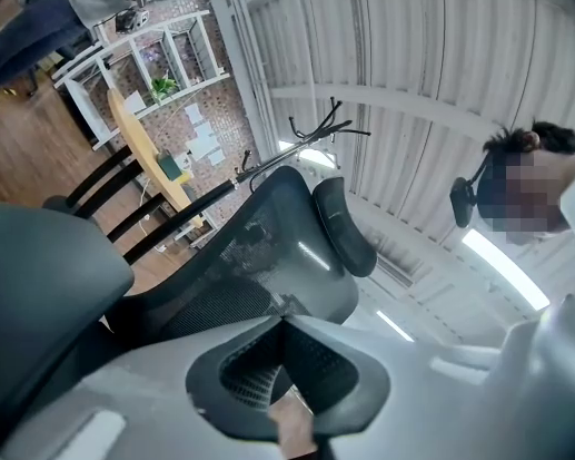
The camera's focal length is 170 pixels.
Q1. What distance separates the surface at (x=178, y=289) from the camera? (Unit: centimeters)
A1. around 24.5 cm

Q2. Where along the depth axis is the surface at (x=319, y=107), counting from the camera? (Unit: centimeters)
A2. around 206.9 cm

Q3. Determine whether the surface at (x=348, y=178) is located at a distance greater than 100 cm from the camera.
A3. yes

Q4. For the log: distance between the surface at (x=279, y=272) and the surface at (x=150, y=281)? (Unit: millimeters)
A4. around 1474 mm

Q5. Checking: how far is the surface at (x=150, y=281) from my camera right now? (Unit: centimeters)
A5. around 118.2 cm

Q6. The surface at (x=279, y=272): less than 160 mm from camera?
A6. no

